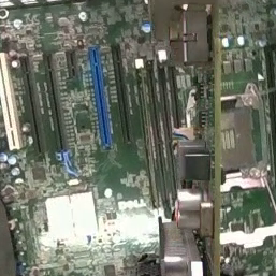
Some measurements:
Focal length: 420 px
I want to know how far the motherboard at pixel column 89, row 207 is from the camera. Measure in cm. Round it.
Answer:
40 centimeters.
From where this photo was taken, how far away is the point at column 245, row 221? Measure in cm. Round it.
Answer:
42 centimeters.
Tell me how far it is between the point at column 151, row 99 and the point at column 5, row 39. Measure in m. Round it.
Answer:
0.14 meters.
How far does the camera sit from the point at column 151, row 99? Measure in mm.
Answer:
396 millimeters.
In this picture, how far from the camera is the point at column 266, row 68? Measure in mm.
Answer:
399 millimeters.
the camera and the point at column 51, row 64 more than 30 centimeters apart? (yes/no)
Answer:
Yes.
